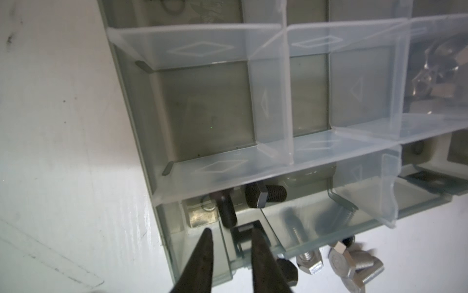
[request] Along the approach axis only, how far from the fingertips to the silver screw at x=355, y=284, in millimetres?
[reply] Roughly 32 millimetres.
[request] Up or down in the image to point at the silver screw at x=355, y=284?
[reply] Down.
[request] For the silver screw at x=355, y=284, what's the left/right correction for the gripper, in millimetres?
[reply] 132 millimetres right.
